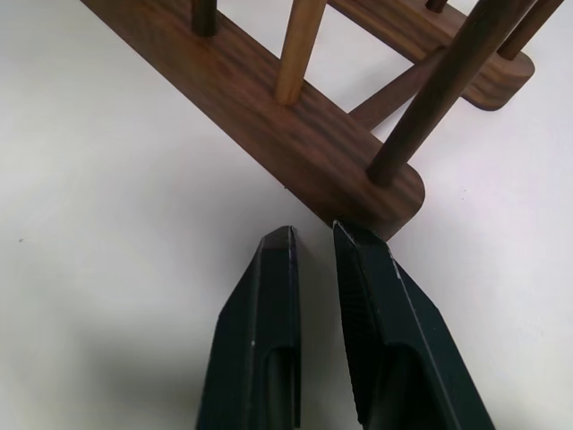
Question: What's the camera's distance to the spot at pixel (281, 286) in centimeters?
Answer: 6.9

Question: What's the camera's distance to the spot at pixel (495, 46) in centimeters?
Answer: 6.2

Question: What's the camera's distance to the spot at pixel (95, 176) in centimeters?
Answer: 10.5

